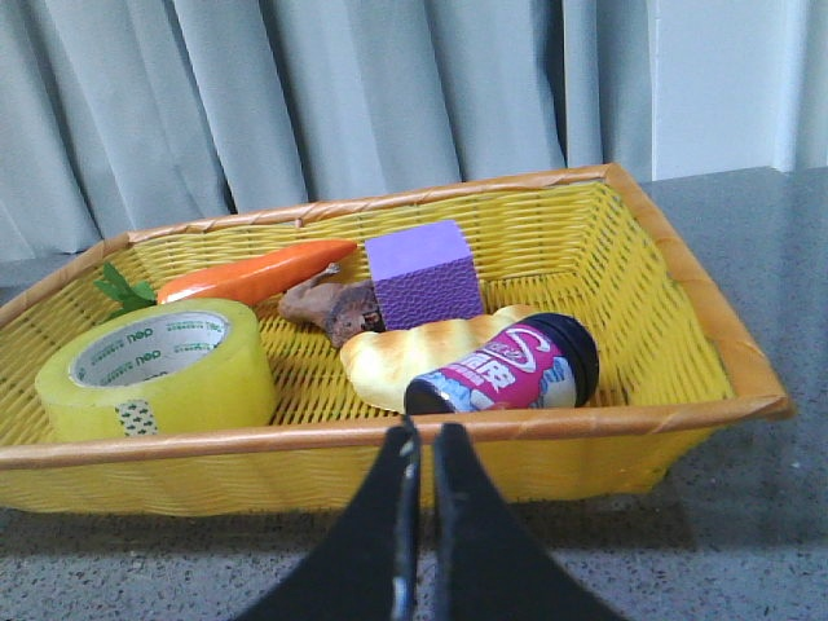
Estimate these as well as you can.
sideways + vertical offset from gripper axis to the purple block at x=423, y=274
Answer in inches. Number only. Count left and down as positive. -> [-0.2, +1.7]
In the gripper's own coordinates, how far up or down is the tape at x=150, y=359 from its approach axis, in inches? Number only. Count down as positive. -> +3.8
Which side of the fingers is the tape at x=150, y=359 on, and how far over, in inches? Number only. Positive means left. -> +6.2
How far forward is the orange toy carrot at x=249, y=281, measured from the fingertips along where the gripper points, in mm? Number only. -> 323
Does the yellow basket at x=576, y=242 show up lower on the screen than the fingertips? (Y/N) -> N.
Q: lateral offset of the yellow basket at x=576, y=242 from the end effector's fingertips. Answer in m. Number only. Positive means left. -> -0.114
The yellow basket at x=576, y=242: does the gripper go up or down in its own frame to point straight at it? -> down
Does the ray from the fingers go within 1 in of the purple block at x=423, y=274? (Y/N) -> N.
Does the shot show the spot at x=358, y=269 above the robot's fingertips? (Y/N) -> Y.
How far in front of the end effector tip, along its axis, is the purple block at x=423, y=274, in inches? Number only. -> 9.4
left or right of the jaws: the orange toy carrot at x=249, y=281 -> left
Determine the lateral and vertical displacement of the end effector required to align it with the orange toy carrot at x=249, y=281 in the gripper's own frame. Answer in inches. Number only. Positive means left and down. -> [+4.5, +3.0]
